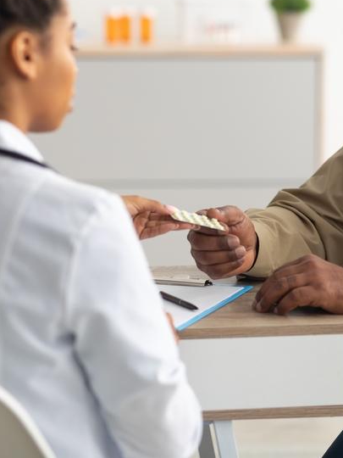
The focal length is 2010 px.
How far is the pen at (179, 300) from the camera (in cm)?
291.8
